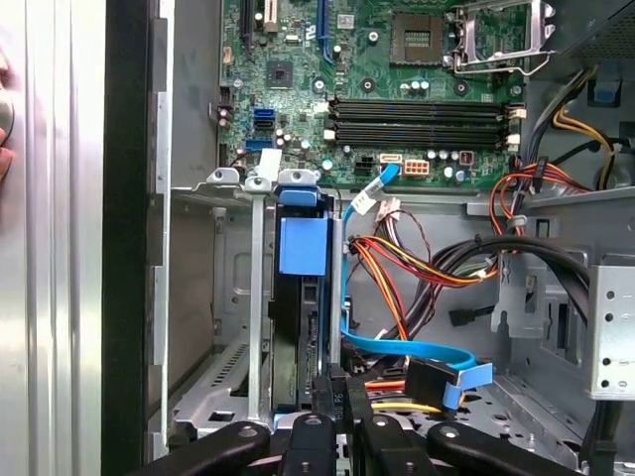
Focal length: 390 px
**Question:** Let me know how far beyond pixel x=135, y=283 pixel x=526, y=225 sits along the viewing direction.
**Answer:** 12.8 centimetres.

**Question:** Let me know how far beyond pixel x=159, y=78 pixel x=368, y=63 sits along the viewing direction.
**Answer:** 14.5 centimetres.

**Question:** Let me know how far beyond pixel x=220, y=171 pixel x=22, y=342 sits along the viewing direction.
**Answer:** 17.0 centimetres.

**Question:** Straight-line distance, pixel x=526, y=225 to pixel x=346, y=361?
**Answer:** 16.9 centimetres.

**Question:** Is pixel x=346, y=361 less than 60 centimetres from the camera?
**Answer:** Yep.

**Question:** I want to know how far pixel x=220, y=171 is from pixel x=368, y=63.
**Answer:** 19.5 centimetres.

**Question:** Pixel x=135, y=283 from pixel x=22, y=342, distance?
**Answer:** 27.1 centimetres.

